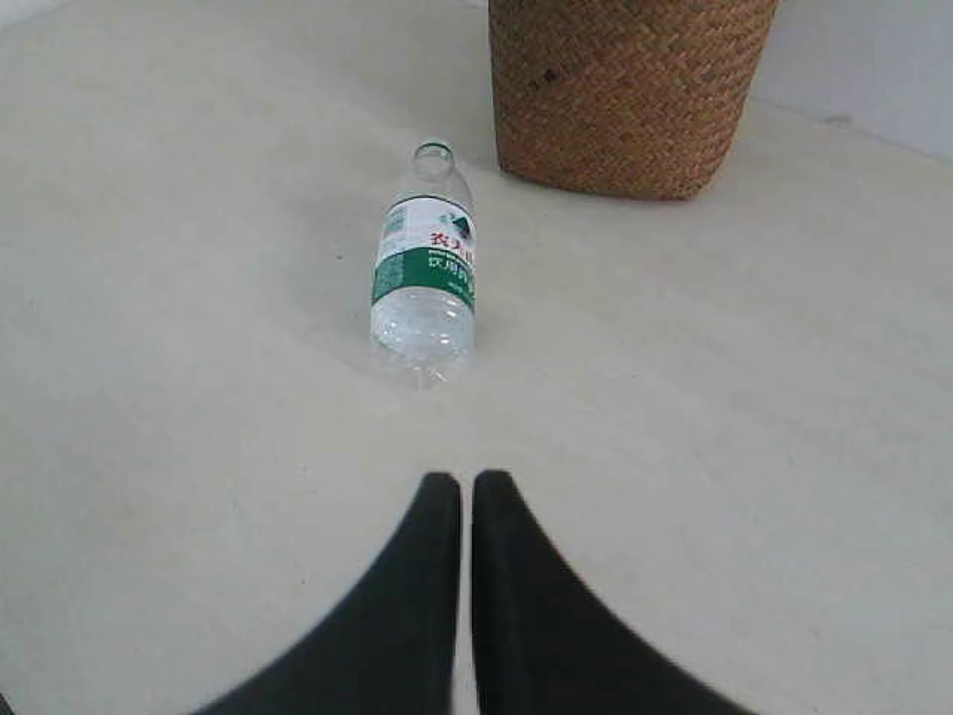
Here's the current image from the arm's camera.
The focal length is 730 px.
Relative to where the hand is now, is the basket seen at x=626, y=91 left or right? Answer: right
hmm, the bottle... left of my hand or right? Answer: left
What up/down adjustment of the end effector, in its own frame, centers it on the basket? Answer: up: 4.7 centimeters
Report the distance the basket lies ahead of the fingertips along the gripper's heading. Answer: approx. 41.6 centimeters
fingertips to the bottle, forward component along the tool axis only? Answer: approx. 30.2 centimeters
